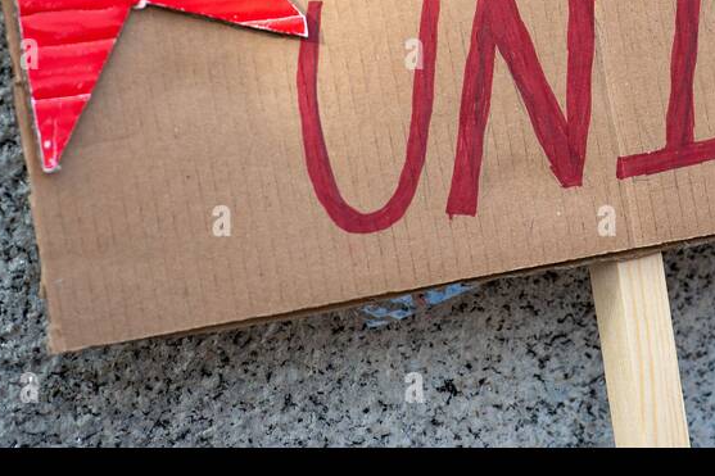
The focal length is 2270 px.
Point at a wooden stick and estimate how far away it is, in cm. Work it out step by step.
Pixel: (639, 352)
Edge pixels: (625, 259), (654, 445)
Span in pixels = √((654 − 625)² + (445 − 259)²) = 188 px
Actual span ≈ 10.0 cm
Distance = focal length × actual span ÷ span in pixels = 2270 × 10.0 ÷ 188 = 120.7 cm
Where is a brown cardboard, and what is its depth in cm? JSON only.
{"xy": [230, 95], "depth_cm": 113.6}
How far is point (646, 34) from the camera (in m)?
1.17
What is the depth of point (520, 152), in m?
1.16
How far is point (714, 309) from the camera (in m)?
1.29
